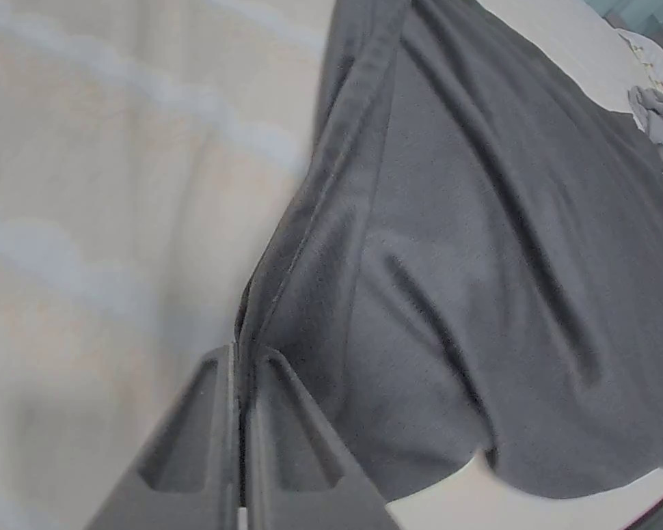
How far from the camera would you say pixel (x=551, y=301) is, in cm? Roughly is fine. The depth is 18 cm.
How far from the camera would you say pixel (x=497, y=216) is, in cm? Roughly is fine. The depth is 18 cm.
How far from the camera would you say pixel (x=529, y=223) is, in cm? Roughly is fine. The depth is 18 cm.
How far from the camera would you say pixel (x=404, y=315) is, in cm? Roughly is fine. The depth is 13 cm.
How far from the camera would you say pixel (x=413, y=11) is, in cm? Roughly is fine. The depth is 20 cm.
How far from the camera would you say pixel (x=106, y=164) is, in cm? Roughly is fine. The depth is 9 cm.
